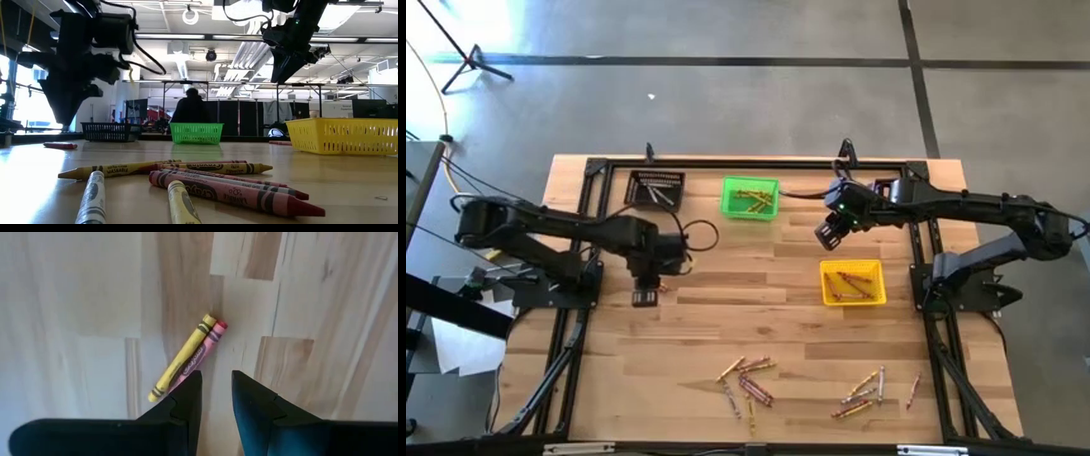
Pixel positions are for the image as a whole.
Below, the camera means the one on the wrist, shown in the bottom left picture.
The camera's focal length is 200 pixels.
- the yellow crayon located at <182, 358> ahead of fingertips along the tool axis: 3.6 centimetres
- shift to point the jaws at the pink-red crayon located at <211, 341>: 0.2 centimetres to the left, 1.0 centimetres up
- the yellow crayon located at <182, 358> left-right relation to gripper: left
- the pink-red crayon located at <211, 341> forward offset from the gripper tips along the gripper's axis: 3.8 centimetres
